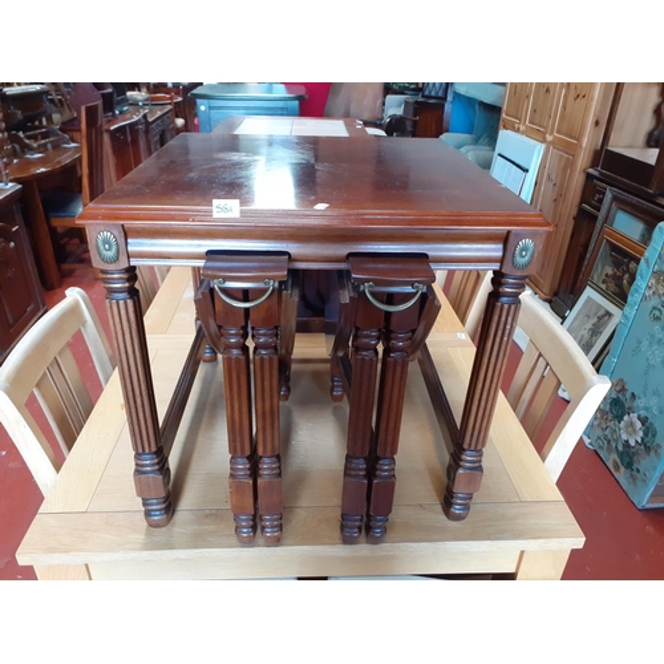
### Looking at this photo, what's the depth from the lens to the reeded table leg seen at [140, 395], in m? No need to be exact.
Approximately 1.05 m.

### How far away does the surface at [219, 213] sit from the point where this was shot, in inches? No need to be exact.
Approximately 37 in.

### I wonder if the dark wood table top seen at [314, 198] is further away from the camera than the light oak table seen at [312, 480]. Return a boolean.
False

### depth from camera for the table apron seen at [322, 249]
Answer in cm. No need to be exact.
98 cm from the camera.

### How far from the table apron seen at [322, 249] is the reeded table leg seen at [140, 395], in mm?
334 mm

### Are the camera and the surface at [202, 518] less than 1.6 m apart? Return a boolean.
True

